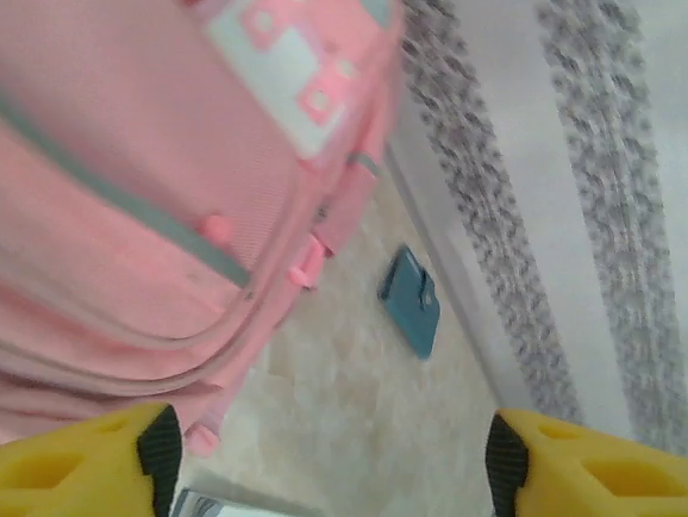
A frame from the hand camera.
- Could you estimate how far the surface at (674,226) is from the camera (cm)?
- 46.8 centimeters
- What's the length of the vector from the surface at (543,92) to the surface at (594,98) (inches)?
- 1.7 inches
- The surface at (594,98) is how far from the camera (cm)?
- 42.1 centimeters
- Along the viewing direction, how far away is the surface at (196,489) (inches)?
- 12.2 inches
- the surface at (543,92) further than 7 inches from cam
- Yes
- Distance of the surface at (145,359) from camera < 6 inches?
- No
